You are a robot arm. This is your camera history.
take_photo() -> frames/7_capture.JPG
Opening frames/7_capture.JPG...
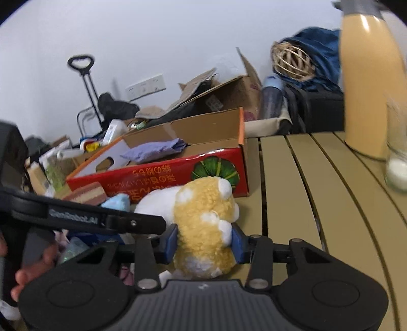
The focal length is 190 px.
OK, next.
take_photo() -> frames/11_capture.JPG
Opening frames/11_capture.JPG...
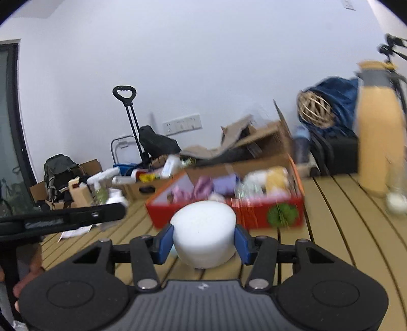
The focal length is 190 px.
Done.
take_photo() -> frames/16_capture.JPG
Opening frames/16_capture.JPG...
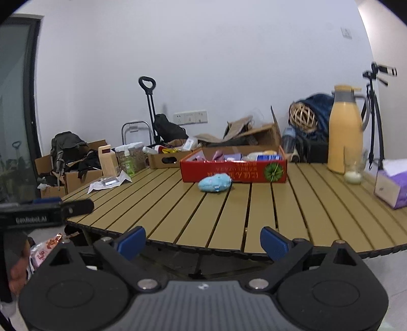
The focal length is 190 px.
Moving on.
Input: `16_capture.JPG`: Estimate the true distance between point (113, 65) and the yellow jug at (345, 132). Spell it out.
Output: One hundred seventy-one centimetres
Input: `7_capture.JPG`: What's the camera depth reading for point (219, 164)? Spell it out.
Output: Twenty-one centimetres
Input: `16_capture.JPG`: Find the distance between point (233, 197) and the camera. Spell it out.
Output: Forty-seven centimetres
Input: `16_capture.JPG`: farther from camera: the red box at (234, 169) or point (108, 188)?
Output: Point (108, 188)
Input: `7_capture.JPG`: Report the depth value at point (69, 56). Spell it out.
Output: Eighty-four centimetres
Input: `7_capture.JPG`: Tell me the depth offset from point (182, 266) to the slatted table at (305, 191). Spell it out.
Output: Nine centimetres
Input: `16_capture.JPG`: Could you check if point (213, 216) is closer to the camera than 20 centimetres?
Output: No
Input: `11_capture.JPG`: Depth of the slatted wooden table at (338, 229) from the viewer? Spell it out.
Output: Twenty-seven centimetres
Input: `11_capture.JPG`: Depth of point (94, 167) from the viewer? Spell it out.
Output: One hundred forty-five centimetres
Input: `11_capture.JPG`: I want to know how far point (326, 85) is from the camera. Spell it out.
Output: Sixty-eight centimetres
